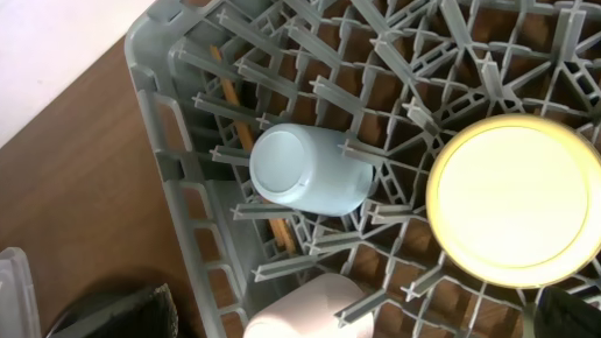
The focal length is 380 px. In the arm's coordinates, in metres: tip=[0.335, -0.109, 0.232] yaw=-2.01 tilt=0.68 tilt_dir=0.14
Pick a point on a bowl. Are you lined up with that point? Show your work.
Bowl: pixel (522, 199)
Going straight down, the gripper lands at: (452, 250)
Gap right in the picture ≈ 0.041 m
Gap up in the picture ≈ 0.031 m
Picture right, in the arm's axes = (cos(yaw), sin(yaw)) = (cos(-2.01), sin(-2.01)) = (-0.425, -0.905)
Picture up, in the arm's axes = (-sin(yaw), cos(yaw)) = (0.905, -0.425)
Move = gap right * picture right + gap up * picture up = 0.041 * (-0.425, -0.905) + 0.031 * (0.905, -0.425) = (0.011, -0.050) m
Target = tip + move = (0.335, -0.109) + (0.011, -0.050) = (0.346, -0.159) m
Length of the move = sqrt(0.011^2 + (-0.050)^2) = 0.051 m
Lined up (within 0.02 m)? 0.051 >= 0.02, so no
